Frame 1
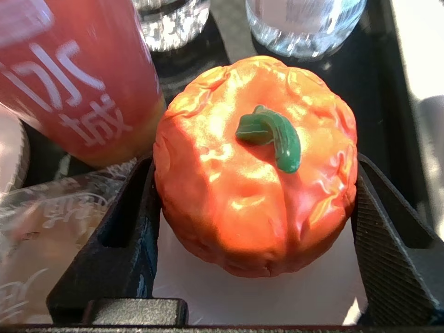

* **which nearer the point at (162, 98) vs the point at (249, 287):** the point at (249, 287)
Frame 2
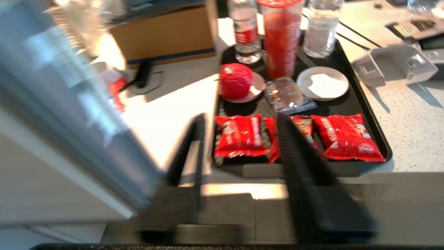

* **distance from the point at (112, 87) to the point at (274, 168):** 48.1 cm
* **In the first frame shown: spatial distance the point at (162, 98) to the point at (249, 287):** 10.2 cm
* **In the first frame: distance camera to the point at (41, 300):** 11.2 cm
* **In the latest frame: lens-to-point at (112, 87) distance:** 60.5 cm
